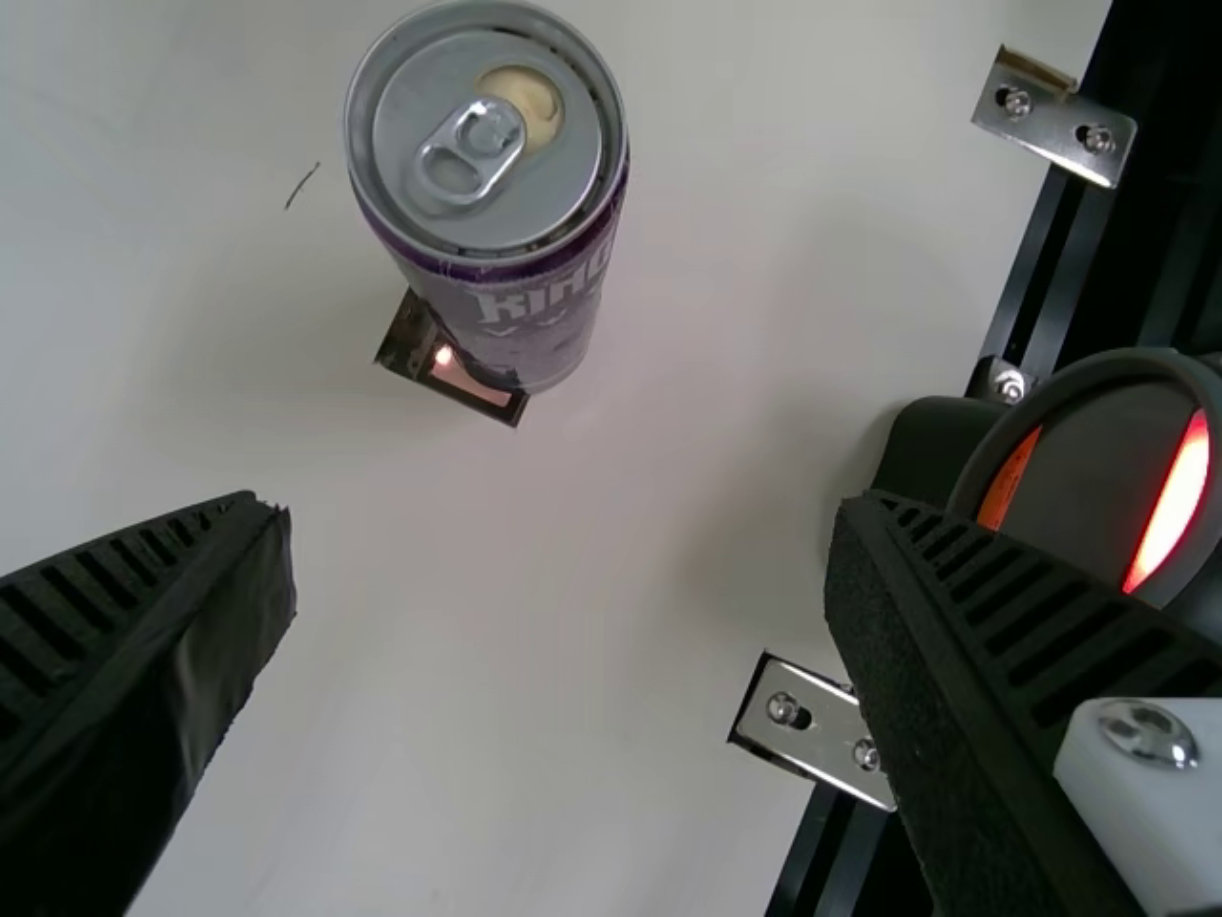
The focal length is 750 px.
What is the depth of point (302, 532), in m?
0.282
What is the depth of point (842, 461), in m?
0.301
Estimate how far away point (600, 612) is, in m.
0.289
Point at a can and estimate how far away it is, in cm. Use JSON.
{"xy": [485, 132], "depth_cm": 14.4}
